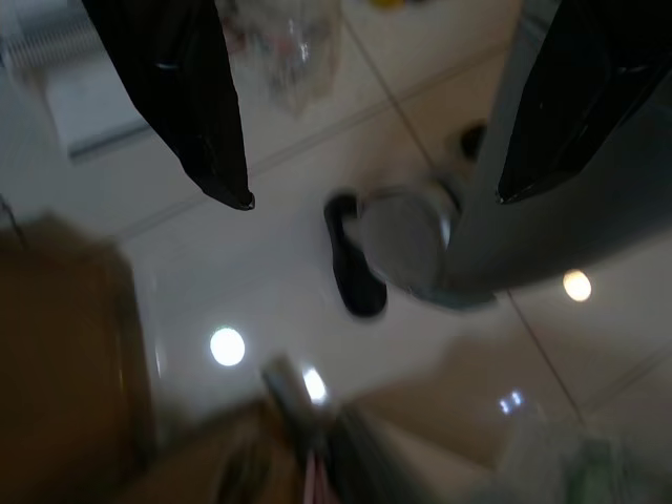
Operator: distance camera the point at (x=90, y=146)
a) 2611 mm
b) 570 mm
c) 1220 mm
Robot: b
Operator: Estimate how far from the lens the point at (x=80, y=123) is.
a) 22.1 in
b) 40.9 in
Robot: a
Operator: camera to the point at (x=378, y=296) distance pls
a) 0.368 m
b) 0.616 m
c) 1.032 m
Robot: b
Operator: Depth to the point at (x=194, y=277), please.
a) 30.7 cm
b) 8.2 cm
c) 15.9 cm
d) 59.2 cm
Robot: d
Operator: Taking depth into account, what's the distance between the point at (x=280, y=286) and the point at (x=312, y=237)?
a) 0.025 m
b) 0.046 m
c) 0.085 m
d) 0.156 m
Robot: c
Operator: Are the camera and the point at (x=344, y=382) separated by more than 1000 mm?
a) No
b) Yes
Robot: a
